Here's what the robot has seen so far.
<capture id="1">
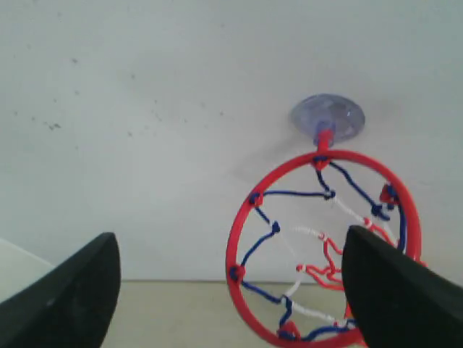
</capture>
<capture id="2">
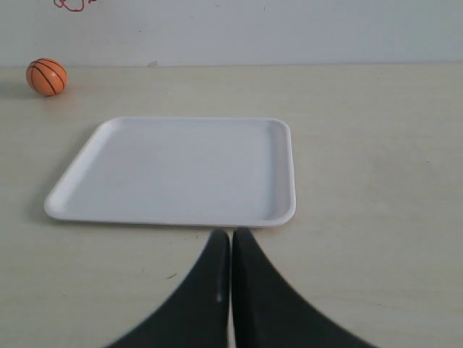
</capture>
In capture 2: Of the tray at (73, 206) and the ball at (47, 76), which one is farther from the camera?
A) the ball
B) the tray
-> A)
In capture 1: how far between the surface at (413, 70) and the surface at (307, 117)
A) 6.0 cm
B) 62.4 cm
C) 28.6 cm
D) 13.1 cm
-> A)
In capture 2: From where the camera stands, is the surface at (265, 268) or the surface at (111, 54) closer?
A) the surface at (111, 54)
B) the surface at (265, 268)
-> B)
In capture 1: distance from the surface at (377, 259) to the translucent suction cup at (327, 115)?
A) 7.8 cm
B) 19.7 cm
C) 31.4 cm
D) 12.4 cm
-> D)
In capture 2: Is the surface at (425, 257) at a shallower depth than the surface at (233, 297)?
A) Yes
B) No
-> B)
